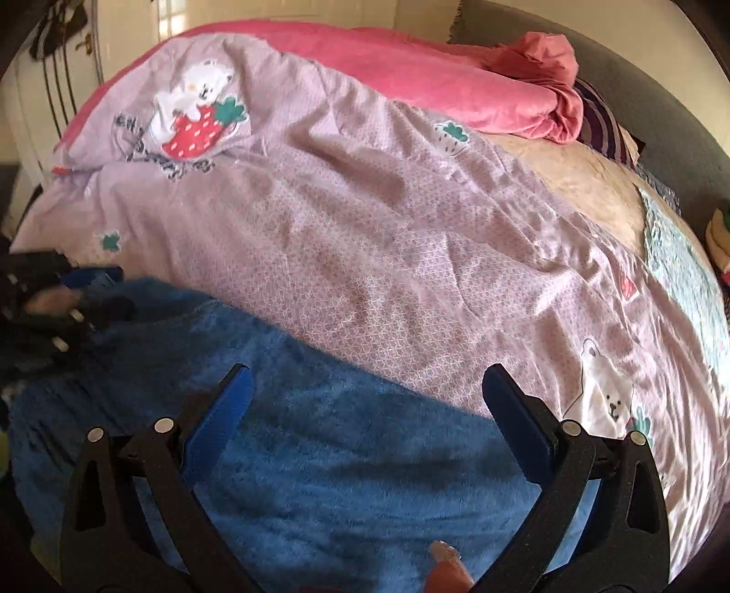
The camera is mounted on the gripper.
(1) Quick one: the surface at (179, 170) or the surface at (143, 391), which is farther out from the camera?
Solution: the surface at (179, 170)
(2) am i right that the surface at (523, 249) is further from camera than the surface at (274, 377)
Solution: yes
(3) How far does the surface at (523, 249) sit from the surface at (236, 110)?
Solution: ~0.362 m
(4) How far off is the surface at (419, 237) from the surface at (179, 170)?
Solution: ~0.277 m
